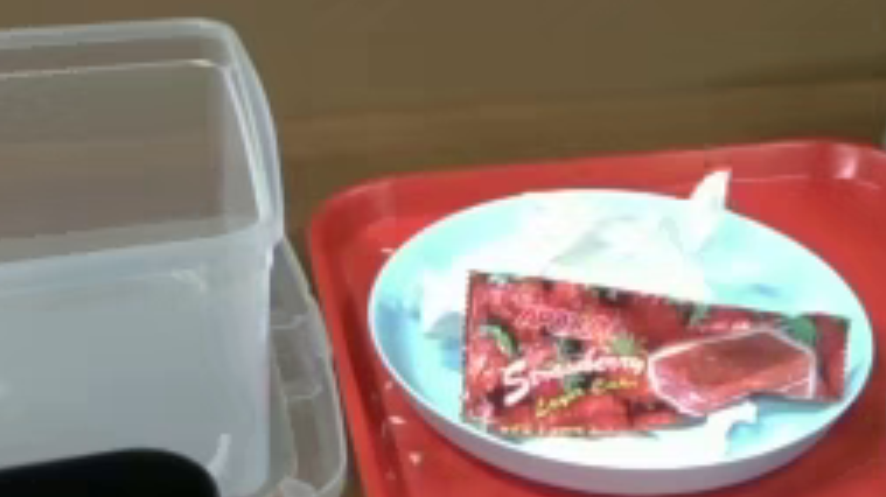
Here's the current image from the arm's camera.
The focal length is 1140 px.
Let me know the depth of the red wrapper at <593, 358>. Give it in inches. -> 15
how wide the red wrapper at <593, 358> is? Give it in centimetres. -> 5
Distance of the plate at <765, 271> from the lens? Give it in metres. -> 0.47
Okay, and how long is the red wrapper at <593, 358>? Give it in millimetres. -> 130
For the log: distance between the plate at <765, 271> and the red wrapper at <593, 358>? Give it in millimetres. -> 117
